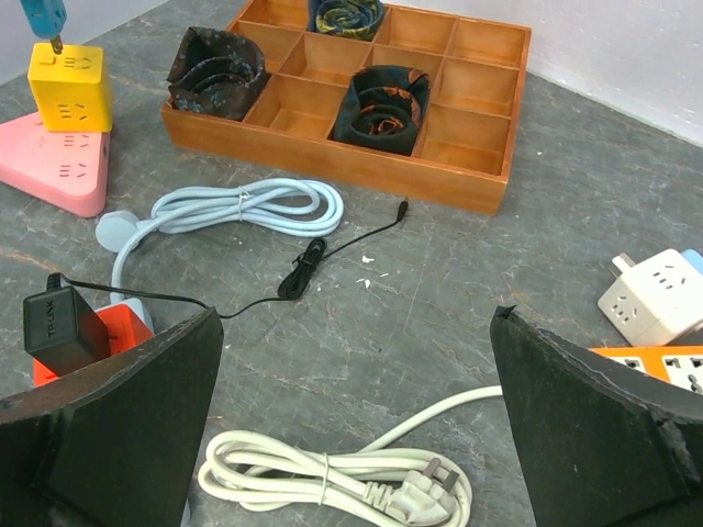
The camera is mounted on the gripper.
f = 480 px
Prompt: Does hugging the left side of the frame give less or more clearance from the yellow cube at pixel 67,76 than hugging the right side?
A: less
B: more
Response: A

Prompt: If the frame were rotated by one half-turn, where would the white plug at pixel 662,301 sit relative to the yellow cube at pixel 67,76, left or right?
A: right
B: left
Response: B

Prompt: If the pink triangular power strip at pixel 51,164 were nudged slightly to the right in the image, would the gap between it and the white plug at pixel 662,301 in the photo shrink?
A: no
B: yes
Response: B

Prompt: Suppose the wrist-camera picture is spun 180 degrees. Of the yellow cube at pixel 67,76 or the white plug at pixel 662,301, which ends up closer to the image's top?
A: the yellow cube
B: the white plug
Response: B

